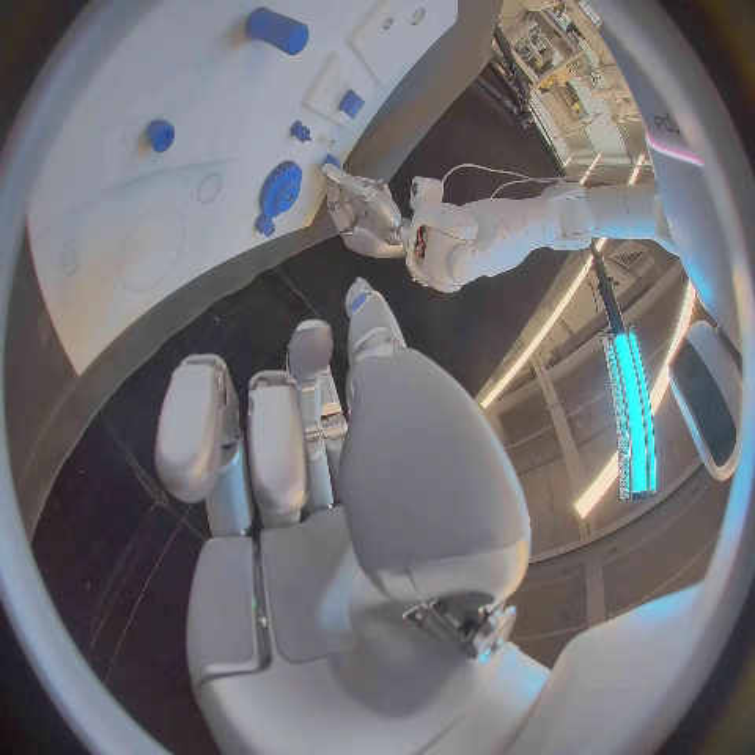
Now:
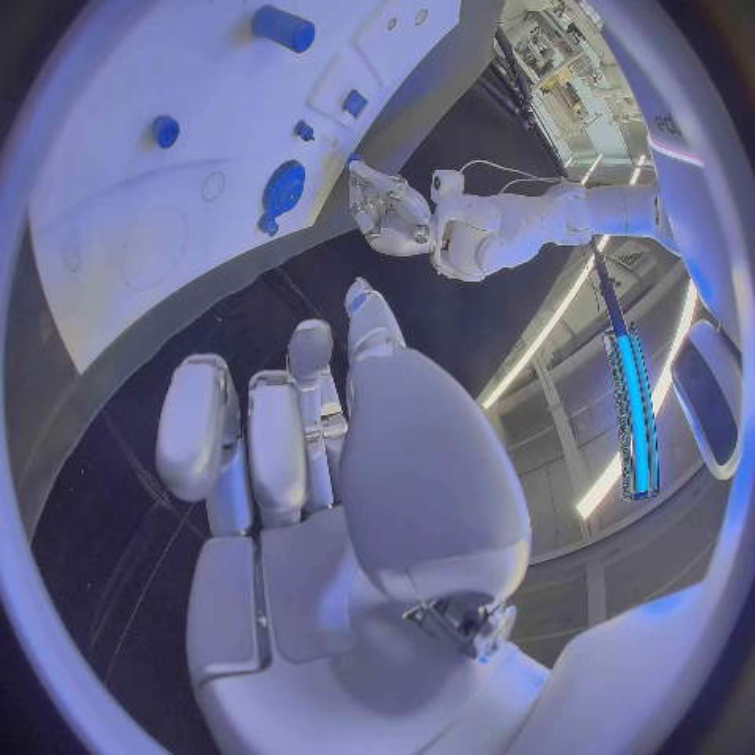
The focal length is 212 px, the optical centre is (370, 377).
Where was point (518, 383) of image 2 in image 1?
[516, 382]
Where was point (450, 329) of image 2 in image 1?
[448, 329]
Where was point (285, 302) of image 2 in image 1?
[284, 303]
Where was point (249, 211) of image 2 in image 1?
[245, 212]
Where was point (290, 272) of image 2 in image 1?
[288, 273]
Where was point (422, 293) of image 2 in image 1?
[420, 293]
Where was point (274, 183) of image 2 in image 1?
[271, 184]
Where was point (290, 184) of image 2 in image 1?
[286, 185]
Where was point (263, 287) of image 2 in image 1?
[261, 287]
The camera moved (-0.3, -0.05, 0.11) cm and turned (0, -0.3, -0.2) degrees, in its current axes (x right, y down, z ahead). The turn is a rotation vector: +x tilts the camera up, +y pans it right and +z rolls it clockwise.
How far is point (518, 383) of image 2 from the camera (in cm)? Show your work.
In image 1: (516, 382)
Lens distortion: too large to triangulate
Depth by eye ≈ 275.1 cm
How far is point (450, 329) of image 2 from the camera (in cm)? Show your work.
In image 1: (448, 329)
Lens distortion: small
Corrected for the turn = (448, 329) rotated by (0, 0.3, 0.2) degrees = (449, 329)
Disparity in x = 449 − 450 = -1 px, too small to triangulate
Depth by eye ≈ 121.0 cm
